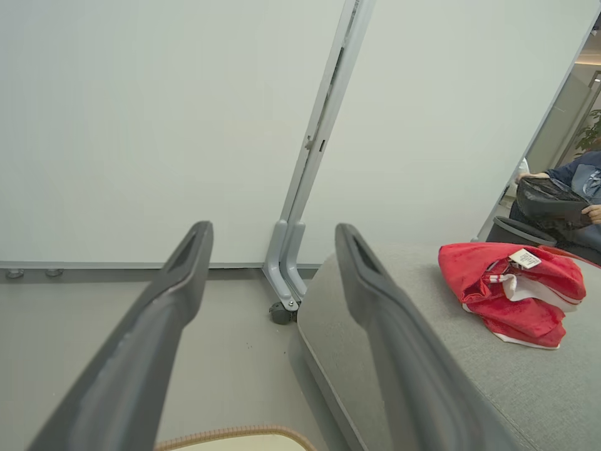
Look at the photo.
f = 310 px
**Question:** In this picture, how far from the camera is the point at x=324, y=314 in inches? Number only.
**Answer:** 25.2

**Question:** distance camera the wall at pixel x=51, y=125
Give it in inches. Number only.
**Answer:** 21.7

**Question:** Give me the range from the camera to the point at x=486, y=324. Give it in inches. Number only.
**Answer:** 19.7

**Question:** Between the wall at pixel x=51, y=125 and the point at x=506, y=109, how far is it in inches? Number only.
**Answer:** 55.7

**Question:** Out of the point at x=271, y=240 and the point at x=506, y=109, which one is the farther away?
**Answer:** point at x=506, y=109

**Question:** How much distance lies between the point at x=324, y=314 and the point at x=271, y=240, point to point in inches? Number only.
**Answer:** 14.6

